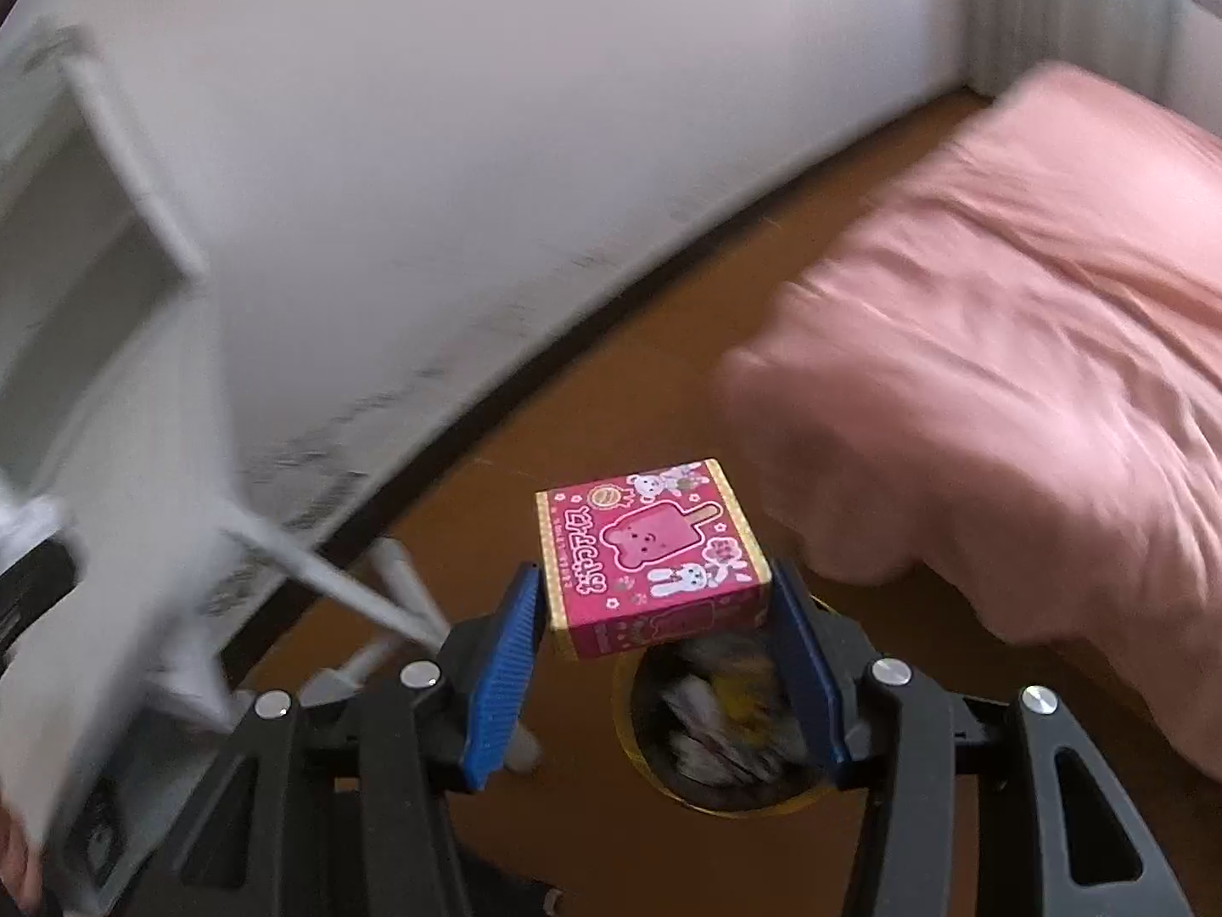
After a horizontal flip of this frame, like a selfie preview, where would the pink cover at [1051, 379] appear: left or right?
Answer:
left
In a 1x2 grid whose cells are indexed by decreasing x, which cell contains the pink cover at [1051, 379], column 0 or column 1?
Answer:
column 0
